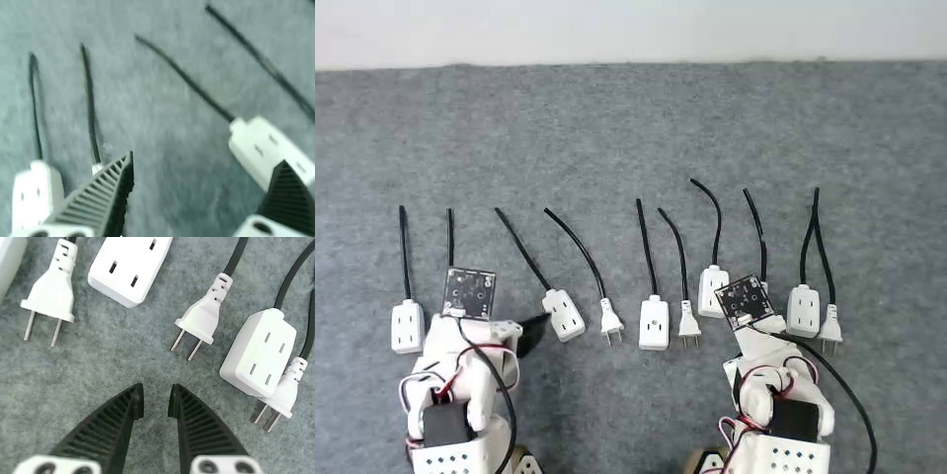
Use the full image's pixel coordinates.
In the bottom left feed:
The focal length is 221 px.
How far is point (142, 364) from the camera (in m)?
0.14
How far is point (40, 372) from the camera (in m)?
0.13
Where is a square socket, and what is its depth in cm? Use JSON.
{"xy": [258, 353], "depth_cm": 14.0}
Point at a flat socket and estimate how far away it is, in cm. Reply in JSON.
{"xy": [131, 269], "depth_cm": 12.8}
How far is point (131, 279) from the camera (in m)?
0.13
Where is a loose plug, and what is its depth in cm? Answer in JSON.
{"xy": [199, 321], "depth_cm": 13.6}
